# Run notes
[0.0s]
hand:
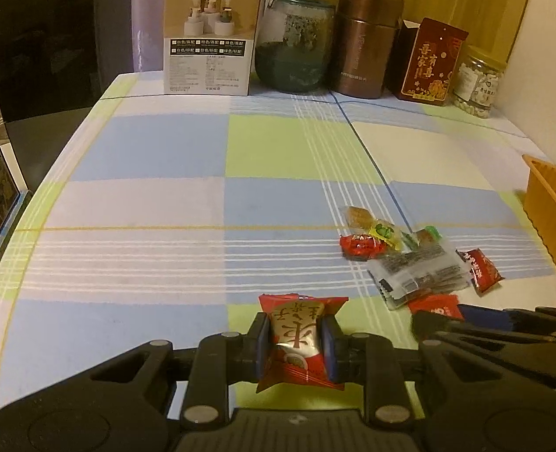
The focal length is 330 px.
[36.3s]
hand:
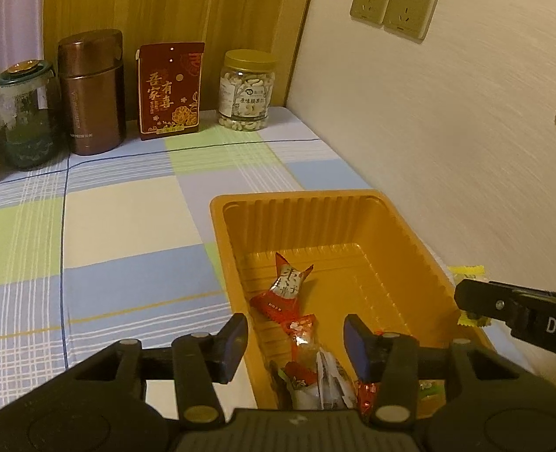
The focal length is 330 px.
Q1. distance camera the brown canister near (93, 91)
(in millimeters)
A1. approx. 412 mm

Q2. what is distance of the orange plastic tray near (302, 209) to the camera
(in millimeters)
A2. approx. 359 mm

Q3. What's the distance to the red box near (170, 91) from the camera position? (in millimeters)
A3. approx. 479 mm

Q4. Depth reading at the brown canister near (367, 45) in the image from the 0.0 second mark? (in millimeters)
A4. approx. 463 mm

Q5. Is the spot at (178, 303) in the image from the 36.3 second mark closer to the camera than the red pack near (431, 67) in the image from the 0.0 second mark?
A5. yes

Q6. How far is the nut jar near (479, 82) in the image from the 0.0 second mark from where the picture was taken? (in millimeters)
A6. approx. 517 mm

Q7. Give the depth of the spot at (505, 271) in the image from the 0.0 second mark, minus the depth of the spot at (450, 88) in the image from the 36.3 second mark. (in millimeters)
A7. -84 mm

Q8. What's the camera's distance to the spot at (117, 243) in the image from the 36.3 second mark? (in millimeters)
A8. approx. 348 mm

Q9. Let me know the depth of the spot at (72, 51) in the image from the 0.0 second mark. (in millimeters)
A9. approx. 513 mm

